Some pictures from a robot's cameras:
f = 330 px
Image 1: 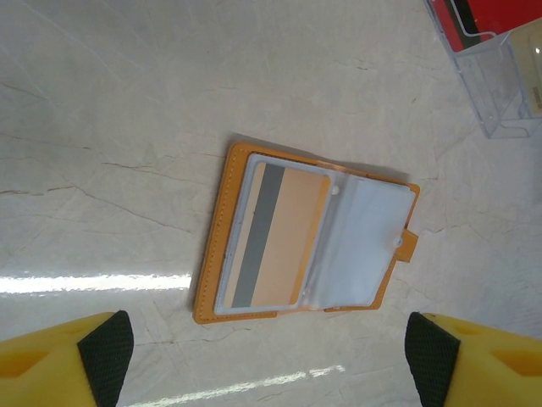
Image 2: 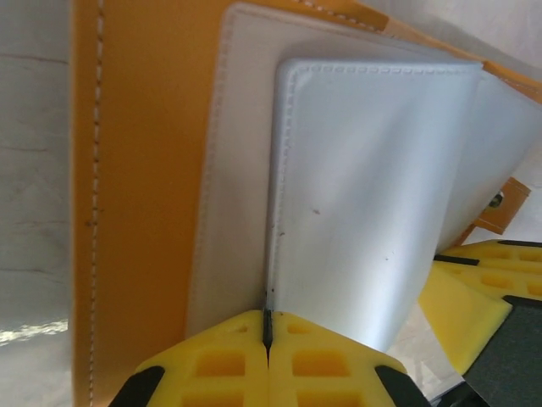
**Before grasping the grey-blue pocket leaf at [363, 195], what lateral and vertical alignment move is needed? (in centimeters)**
2.8 cm right, 3.1 cm up

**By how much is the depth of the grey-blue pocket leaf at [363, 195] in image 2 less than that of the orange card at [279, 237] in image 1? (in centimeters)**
9.7 cm

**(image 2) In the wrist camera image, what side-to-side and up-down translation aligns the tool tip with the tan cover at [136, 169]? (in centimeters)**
2.7 cm left, 4.9 cm up

